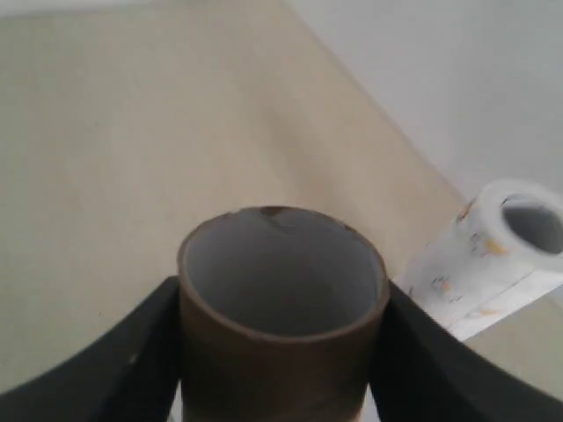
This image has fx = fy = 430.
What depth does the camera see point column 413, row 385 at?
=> 8.0 cm.
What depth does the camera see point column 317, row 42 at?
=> 80.9 cm.
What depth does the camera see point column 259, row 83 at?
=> 71.1 cm.
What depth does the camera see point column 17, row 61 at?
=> 63.6 cm.
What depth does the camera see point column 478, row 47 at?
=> 53.8 cm.
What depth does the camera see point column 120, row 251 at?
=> 48.7 cm.
